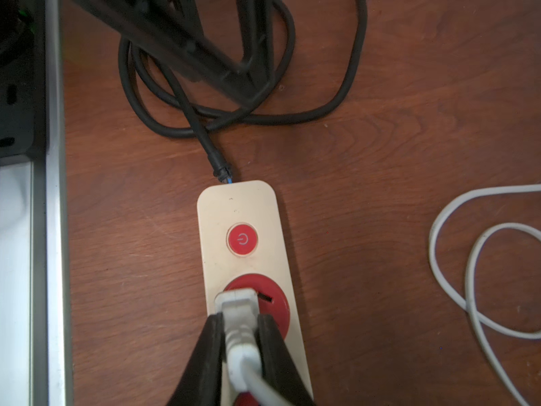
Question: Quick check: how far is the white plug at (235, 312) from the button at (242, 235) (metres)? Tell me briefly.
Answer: Just about 0.039 metres.

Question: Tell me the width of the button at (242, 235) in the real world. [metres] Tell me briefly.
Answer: Maybe 0.016 metres.

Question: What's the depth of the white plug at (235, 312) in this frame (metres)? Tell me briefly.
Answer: Approximately 0.090 metres.

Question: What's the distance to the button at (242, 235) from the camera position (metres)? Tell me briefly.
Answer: Looks like 0.120 metres.

